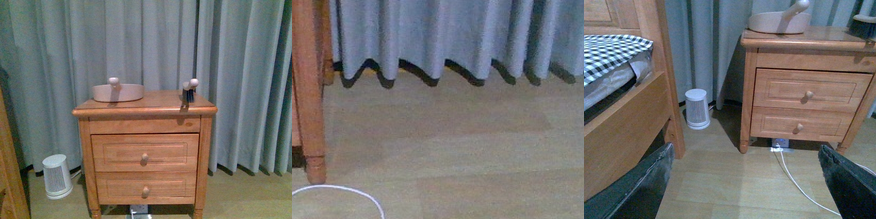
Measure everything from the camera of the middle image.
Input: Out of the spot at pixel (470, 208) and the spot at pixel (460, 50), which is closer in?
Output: The spot at pixel (470, 208)
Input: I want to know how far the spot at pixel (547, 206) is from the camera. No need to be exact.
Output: 85 centimetres
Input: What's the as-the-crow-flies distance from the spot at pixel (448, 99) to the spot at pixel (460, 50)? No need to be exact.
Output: 13 centimetres
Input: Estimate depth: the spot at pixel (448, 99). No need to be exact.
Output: 111 centimetres
